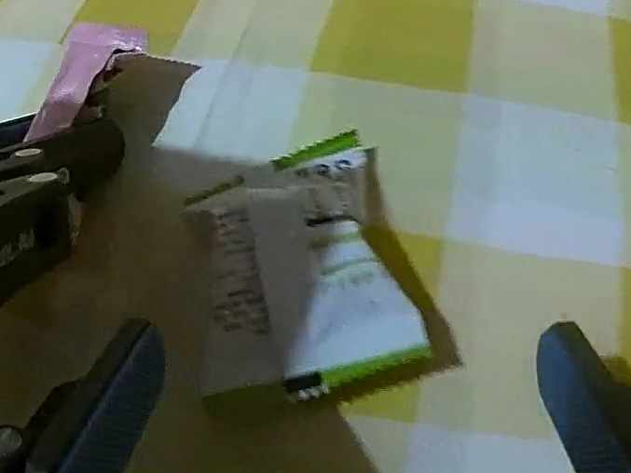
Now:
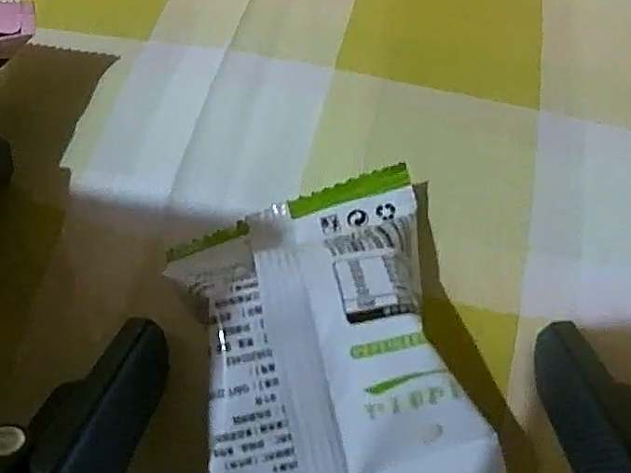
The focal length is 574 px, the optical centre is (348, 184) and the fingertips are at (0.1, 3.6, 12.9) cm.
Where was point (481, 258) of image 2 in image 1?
[415, 198]
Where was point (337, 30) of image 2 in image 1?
[312, 43]
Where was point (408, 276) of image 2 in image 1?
[353, 200]
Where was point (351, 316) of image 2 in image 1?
[309, 222]
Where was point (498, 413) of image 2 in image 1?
[424, 304]
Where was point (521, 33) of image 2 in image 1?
[456, 39]
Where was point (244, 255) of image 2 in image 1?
[239, 195]
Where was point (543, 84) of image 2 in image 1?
[472, 76]
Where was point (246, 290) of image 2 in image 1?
[240, 216]
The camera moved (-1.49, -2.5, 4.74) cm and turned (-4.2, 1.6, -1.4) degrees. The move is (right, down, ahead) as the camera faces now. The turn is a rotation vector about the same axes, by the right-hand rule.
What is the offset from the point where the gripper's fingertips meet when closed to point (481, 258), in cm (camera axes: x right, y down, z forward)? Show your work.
In image 1: (415, 198)
Lens distortion: small
Without the rotation = (415, 198) rotated by (4.2, -1.6, 1.4) degrees = (399, 157)
Disparity in y = 157 - 258 = -101 px
Pixels from centre = 157 - 184 = -27 px
Depth = (focal length · move down - pixels from centre · move ahead) / disparity = (574 · (-2.5) - (-27) · 4.74) / (-101) = (-1435 - (-127.98)) / (-101) = -1307.02 / (-101) = 12.9 cm
Right of the camera = (x - centre x) · depth / focal length = (481 - 348) · 12.9 / 574 = 3.0 cm
Down from the camera = (y - centre y) · depth / focal length = (258 - 184) · 12.9 / 574 = 1.7 cm
From the fingertips = (right, down, depth) - fingertips = (3.0, 1.7, 12.9) - (0.1, 3.6, 12.9) = (2.9, -1.9, 0.0) cm
Would closing now pinch that exact spot? no
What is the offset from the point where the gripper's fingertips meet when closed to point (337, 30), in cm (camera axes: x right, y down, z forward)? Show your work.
In image 1: (312, 43)
Lens distortion: small
Without the rotation = (312, 43) rotated by (4.2, -1.6, 1.4) degrees = (299, -4)
Disparity in x = 299 - 337 = -38 px
Pixels from centre = 299 - 348 = -49 px
Depth = (focal length · move right - pixels from centre · move ahead) / disparity = (574 · (-1.49) - (-49) · 4.74) / (-38) = (-855.26 - (-232.26)) / (-38) = -623 / (-38) = 16.4 cm
Right of the camera = (x - centre x) · depth / focal length = (337 - 348) · 16.4 / 574 = -0.3 cm
Down from the camera = (y - centre y) · depth / focal length = (30 - 184) · 16.4 / 574 = -4.4 cm
From the fingertips = (right, down, depth) - fingertips = (-0.3, -4.4, 16.4) - (0.1, 3.6, 12.9) = (-0.4, -8.0, 3.5) cm
Would closing now pinch that exact spot? no
